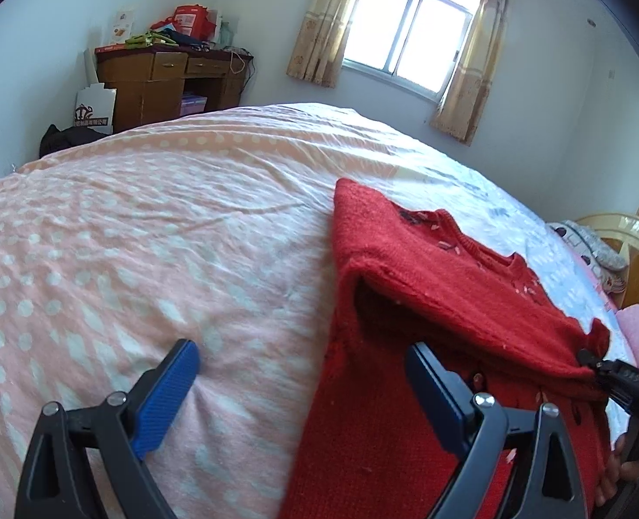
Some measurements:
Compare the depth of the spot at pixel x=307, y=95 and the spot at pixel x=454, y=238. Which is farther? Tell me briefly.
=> The more distant is the spot at pixel x=307, y=95.
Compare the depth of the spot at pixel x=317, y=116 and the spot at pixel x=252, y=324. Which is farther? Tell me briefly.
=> The more distant is the spot at pixel x=317, y=116.
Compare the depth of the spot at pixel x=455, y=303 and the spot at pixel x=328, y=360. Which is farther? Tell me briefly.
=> The more distant is the spot at pixel x=455, y=303.
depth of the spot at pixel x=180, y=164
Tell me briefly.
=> The depth is 20.9 centimeters.
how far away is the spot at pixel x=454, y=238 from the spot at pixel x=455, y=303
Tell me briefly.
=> That's roughly 17.6 centimeters.
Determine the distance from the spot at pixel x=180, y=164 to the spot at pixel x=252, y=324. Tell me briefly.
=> roughly 17.3 centimeters
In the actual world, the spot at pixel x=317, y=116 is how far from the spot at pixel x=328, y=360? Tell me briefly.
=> Best guess: 68.7 centimeters.
